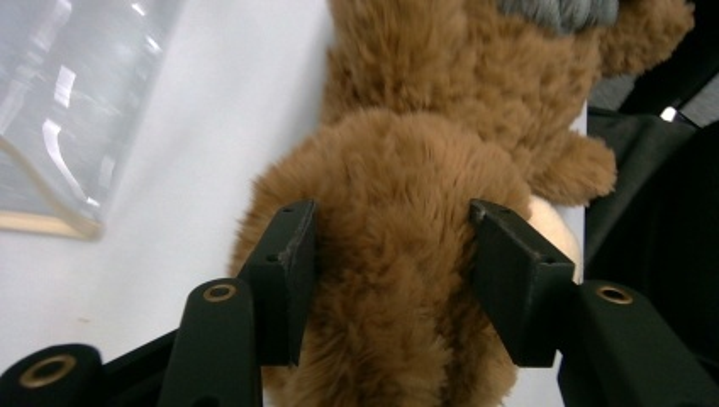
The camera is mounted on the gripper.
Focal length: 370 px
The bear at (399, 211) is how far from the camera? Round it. It's about 9 cm away.
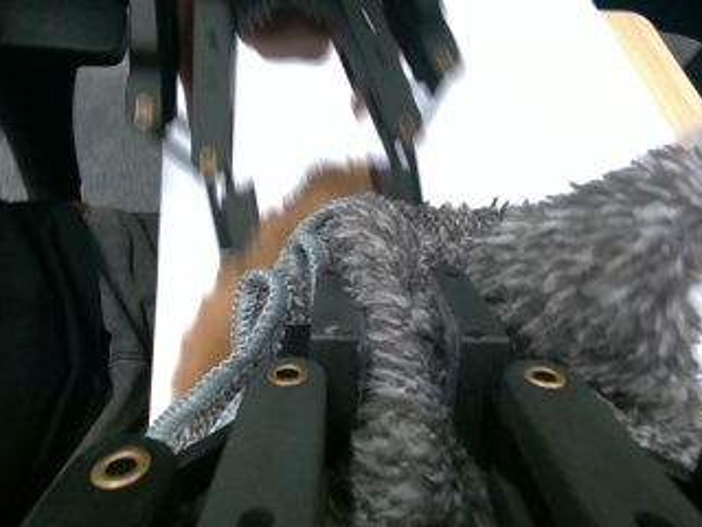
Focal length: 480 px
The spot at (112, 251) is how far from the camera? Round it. It's about 46 cm away.
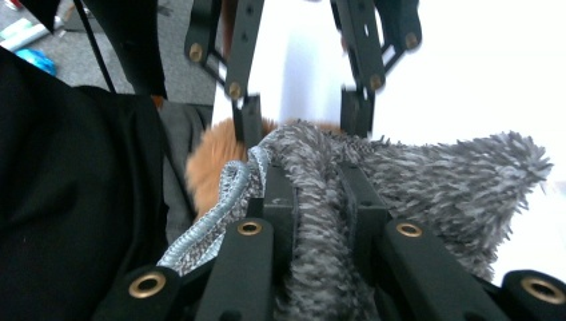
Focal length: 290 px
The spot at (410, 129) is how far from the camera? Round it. It's about 27 cm away.
